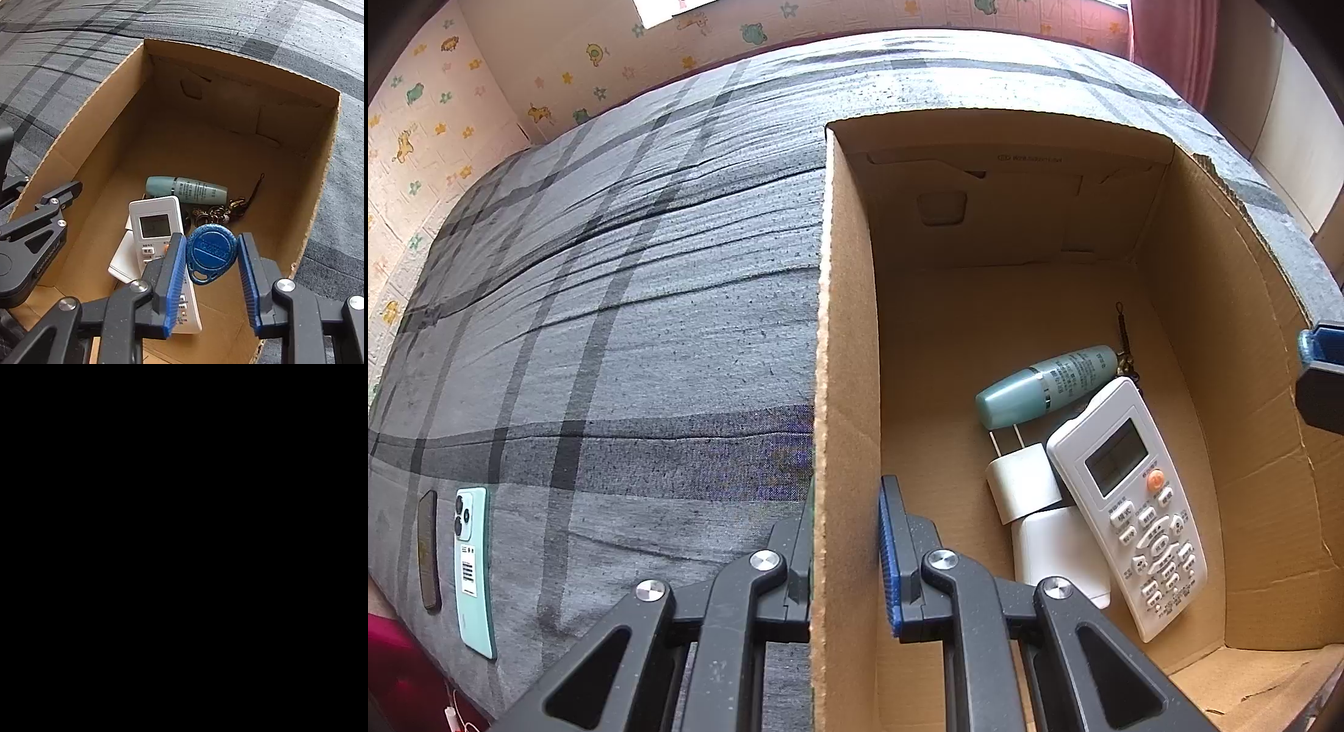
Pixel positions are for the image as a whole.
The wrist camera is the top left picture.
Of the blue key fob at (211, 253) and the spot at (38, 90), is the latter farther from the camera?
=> Yes
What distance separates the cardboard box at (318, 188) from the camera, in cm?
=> It's 14.5 cm away.
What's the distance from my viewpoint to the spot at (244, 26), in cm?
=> Approximately 38.1 cm.
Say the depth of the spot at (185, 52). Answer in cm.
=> Estimated at 22.5 cm.
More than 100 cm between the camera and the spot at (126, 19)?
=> No
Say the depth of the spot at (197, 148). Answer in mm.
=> Roughly 292 mm from the viewpoint.
